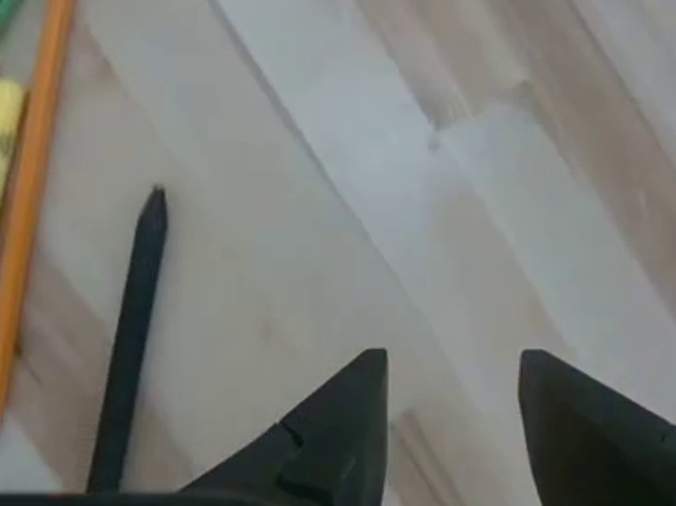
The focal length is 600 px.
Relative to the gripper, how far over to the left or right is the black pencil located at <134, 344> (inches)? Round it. left by 4 inches
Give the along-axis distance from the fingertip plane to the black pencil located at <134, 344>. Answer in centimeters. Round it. approx. 8 centimeters
